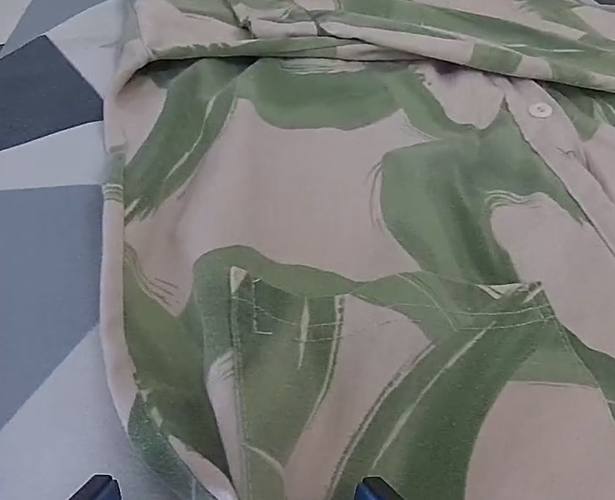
Question: Report the depth value at point x=395, y=174. Round it.
Answer: 28 cm

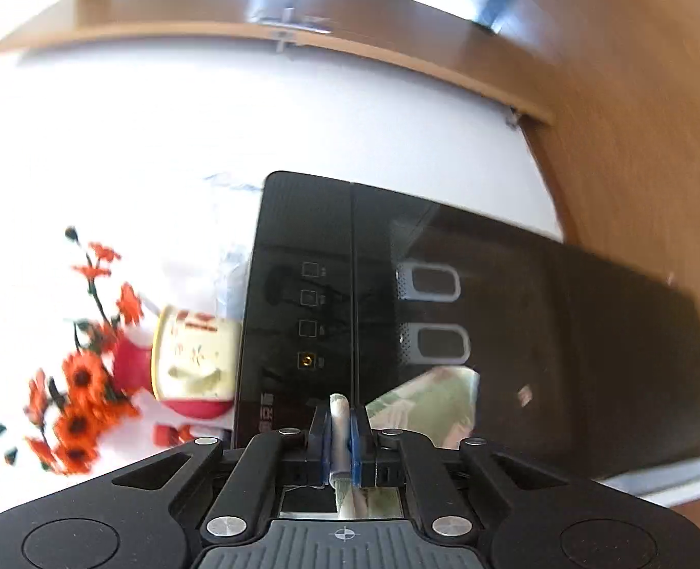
Question: Report the depth value at point x=525, y=27. Round it.
Answer: 121 cm

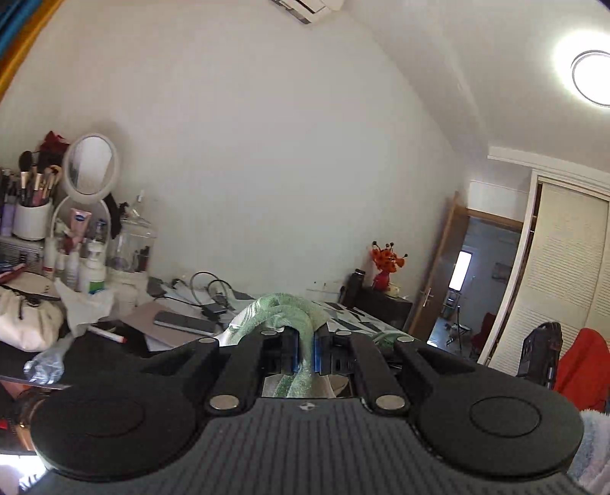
Question: Report the depth value at point x=163, y=160. Round it.
Answer: 87 cm

